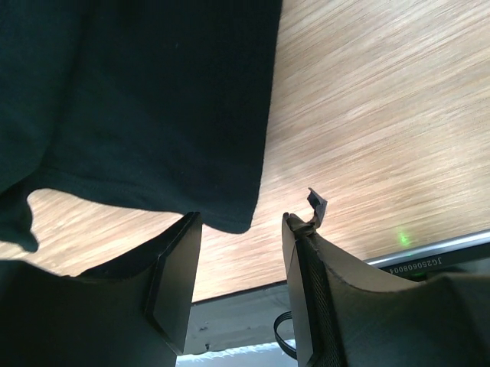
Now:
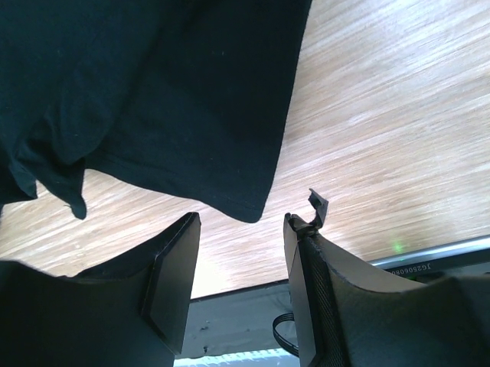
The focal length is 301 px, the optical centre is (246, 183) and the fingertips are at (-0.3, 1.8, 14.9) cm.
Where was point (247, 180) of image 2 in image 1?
[228, 195]
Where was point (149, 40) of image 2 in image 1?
[72, 34]
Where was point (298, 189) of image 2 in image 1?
[292, 193]
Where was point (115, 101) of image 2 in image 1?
[46, 117]
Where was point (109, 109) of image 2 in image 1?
[37, 126]
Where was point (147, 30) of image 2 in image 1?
[66, 20]
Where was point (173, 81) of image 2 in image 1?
[121, 83]
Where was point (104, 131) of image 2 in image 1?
[38, 152]
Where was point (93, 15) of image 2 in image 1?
out of view
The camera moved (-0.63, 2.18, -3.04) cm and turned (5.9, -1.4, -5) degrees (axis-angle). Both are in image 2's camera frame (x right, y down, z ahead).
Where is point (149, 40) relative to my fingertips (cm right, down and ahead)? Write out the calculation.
Match in image 1: (72, 34)
Lens distortion: small
Corrected for the turn = (72, 34) rotated by (-5.9, 1.4, 5) degrees = (101, 59)
Disparity in x = 101 - 149 = -48 px
Pixels from centre = 101 - 246 = -145 px
Depth = (focal length * move right - pixels from centre * move ahead) / disparity = (301 * (-0.63) - (-145) * (-3.04)) / (-48) = (-189.63 - 440.8) / (-48) = -630.43 / (-48) = 13.1 cm
Right of the camera = (x - centre x) * depth / focal length = (149 - 246) * 13.1 / 301 = -4.2 cm
Down from the camera = (y - centre y) * depth / focal length = (40 - 183) * 13.1 / 301 = -6.2 cm
Offset = (right, down, depth) - fingertips = (-4.2, -6.2, 13.1) - (-0.3, 1.8, 14.9) = (-3.9, -8.0, -1.8) cm
Between the fingers? no
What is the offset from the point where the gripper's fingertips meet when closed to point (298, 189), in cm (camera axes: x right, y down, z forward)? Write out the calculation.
Match in image 1: (292, 193)
Lens distortion: small
Corrected for the turn = (292, 193) rotated by (-5.9, 1.4, 5) degrees = (298, 229)
Disparity in y = 229 - 189 = 40 px
Pixels from centre = 229 - 183 = 46 px
Depth = (focal length * move down - pixels from centre * move ahead) / disparity = (301 * 2.18 - 46 * (-3.04)) / 40 = (656.18 - (-139.84)) / 40 = 796.02 / 40 = 19.9 cm
Right of the camera = (x - centre x) * depth / focal length = (298 - 246) * 19.9 / 301 = 3.4 cm
Down from the camera = (y - centre y) * depth / focal length = (189 - 183) * 19.9 / 301 = 0.4 cm
Offset = (right, down, depth) - fingertips = (3.4, 0.4, 19.9) - (-0.3, 1.8, 14.9) = (3.7, -1.4, 5.0) cm
Between the fingers? no
